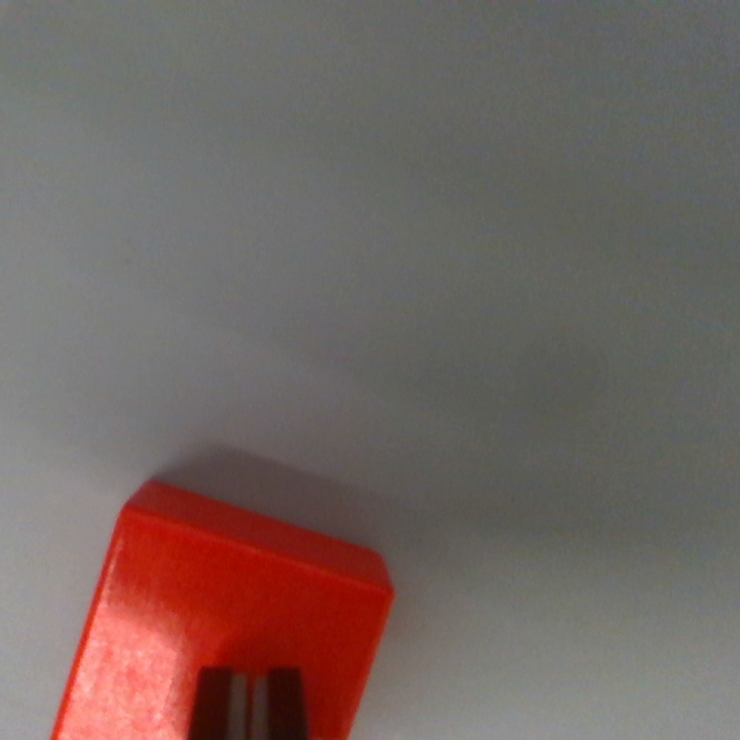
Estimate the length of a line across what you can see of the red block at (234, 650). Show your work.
True size ~ 4.4 cm
Edge pixels: (91, 606), (362, 690)
Apparent size = sqrt((362 - 91)**2 + (690 - 606)**2) = 284 px
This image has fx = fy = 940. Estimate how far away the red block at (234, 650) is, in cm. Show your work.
Distance = focal length * true size / apparent size = 940 * 4.4 / 284 = 14.6 cm
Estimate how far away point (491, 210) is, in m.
0.16
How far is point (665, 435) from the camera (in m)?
0.16
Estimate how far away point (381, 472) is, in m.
0.16
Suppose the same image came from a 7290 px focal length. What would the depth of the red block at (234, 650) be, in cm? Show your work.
Distance = focal length * true size / apparent size = 7290 * 4.4 / 284 = 112.9 cm
